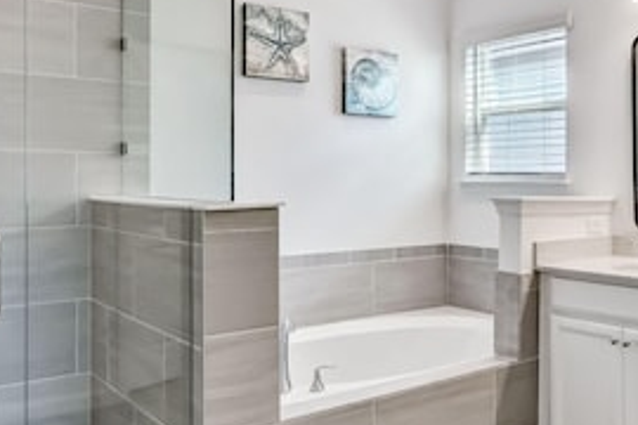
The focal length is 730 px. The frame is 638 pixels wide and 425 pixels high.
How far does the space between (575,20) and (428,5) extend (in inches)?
35.2

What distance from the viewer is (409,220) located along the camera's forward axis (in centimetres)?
393

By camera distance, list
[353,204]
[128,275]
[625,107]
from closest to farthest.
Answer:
[128,275], [625,107], [353,204]

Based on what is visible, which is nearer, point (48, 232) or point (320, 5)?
point (48, 232)

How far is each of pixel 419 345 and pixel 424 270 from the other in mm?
521

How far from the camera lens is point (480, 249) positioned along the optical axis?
3.85 m

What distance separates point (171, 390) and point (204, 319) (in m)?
0.33

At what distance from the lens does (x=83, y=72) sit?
2.85m

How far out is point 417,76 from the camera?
3.96m

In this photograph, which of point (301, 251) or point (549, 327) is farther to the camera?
point (301, 251)

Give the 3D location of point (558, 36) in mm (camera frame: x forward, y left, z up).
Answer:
(3466, -1200, 877)

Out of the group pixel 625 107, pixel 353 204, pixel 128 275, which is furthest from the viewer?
pixel 353 204

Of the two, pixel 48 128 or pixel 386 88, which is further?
pixel 386 88

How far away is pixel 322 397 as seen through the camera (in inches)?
95.5

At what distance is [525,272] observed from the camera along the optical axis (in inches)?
113

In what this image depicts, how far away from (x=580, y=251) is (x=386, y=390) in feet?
3.68

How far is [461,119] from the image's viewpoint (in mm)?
3996

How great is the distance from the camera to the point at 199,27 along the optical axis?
9.64 feet

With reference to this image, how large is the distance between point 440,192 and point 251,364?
7.02 feet

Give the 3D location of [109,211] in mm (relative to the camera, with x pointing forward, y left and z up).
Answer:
(2728, 725, 6)

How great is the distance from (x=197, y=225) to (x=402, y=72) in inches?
82.1

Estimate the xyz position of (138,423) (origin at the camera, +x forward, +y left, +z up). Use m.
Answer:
(2.51, 0.58, -0.70)

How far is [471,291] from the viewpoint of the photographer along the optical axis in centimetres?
389
